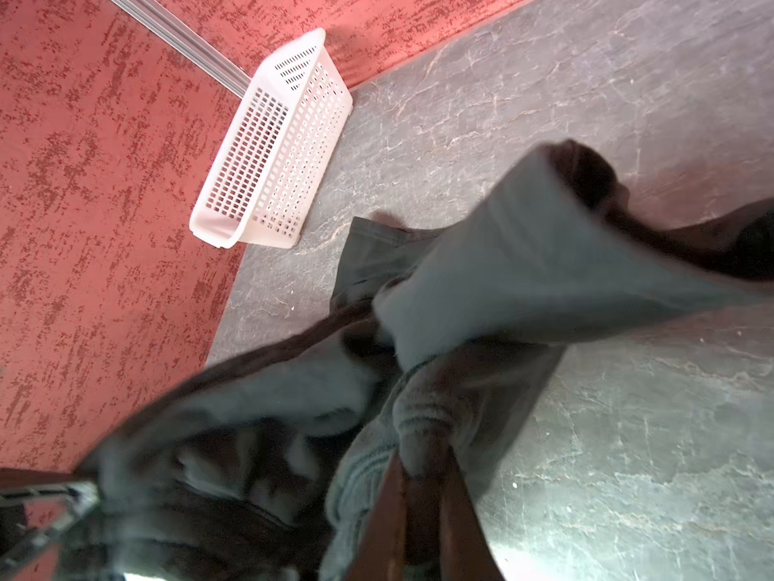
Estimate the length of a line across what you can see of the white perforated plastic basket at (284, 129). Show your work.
Real size ≈ 32.2 cm
Edges: (239, 240), (324, 32)
Apparent size = √((324 - 239)² + (240 - 32)²) = 225 px
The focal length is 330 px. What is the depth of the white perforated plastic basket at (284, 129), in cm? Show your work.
Distance from the camera = focal length · real size / apparent size = 330 · 32.2 / 225 = 47.2 cm
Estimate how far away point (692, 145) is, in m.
0.245
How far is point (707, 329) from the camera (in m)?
0.209
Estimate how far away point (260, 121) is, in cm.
67.2
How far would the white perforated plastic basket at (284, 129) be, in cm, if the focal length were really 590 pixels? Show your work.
Distance from the camera = focal length · real size / apparent size = 590 · 32.2 / 225 = 84.4 cm
